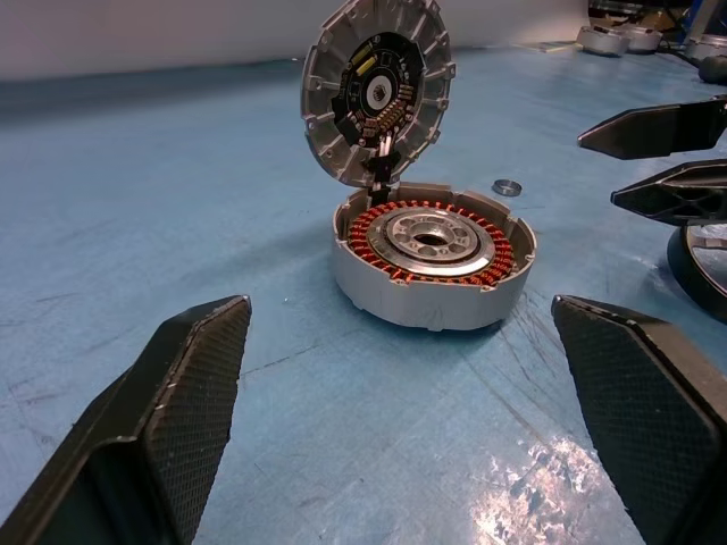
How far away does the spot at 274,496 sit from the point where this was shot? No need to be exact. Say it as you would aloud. Fourteen centimetres.
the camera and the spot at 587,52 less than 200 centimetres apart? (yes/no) Yes.
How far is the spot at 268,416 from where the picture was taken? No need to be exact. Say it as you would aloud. Sixteen centimetres.
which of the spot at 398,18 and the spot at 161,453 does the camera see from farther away The spot at 398,18.
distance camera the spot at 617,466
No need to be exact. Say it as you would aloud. Eight centimetres.
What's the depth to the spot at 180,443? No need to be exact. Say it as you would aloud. Seven centimetres.
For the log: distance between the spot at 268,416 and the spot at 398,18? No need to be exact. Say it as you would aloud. Eighteen centimetres.
